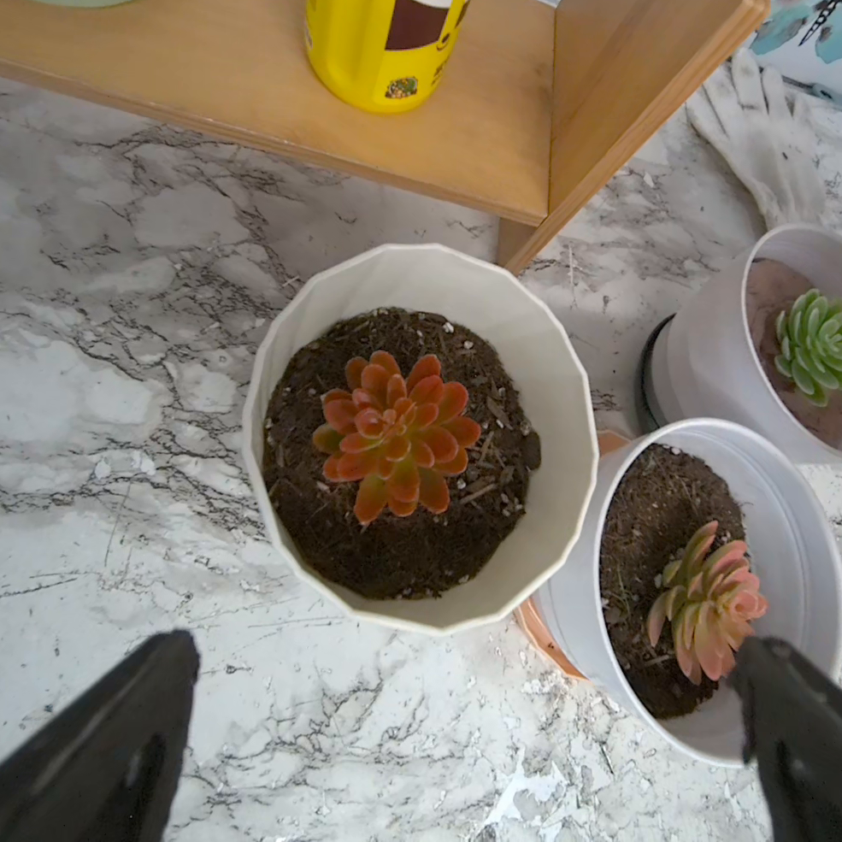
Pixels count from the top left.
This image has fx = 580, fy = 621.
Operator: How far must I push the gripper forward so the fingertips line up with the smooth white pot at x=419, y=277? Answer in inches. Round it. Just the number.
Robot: 7
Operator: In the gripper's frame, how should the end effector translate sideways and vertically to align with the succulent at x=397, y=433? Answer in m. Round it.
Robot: left: 0.03, then down: 0.04
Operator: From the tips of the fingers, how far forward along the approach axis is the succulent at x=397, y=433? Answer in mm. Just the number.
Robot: 122
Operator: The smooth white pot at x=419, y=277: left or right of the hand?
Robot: left
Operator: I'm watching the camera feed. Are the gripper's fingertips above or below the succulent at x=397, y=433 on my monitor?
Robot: below
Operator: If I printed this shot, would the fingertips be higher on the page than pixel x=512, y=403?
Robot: no
